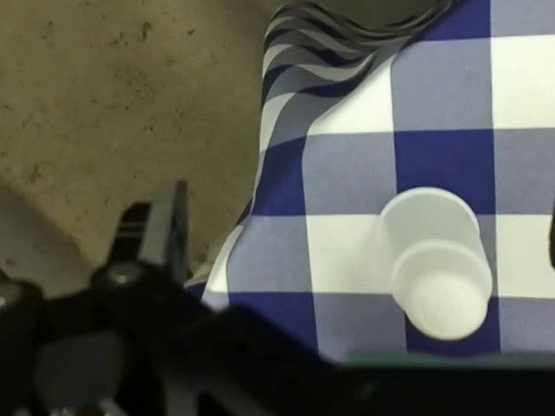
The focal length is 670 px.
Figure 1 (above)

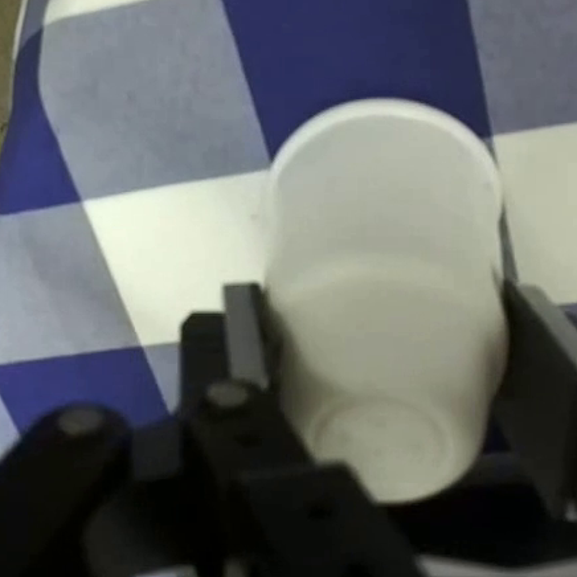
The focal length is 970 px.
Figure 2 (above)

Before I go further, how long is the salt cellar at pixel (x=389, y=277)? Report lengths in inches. ~3.0in
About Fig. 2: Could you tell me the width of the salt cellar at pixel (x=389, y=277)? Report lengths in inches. ~1.5in
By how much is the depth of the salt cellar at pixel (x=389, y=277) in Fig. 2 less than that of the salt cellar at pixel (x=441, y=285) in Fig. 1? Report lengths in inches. 4.0in
